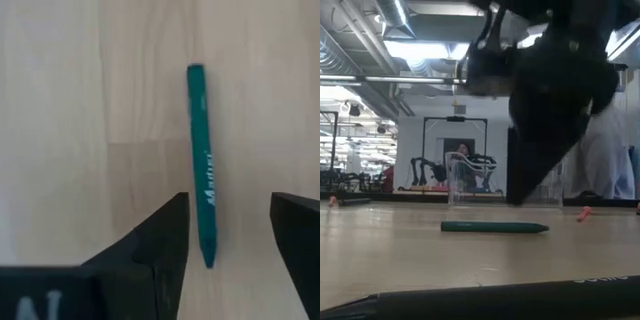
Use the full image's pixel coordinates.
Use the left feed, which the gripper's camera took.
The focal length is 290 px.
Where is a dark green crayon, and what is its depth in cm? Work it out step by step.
Position in the image: (203, 165)
Edge pixels: (195, 64), (210, 267)
Apparent span = sqrt((210 - 195)^2 + (267 - 64)^2) = 204 px
Real span ≈ 9.3 cm
Depth = focal length * real span / apparent span = 290 * 9.3 / 204 = 13.2 cm
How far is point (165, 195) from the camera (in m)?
0.136
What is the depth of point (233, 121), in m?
0.135
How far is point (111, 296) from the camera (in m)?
0.039
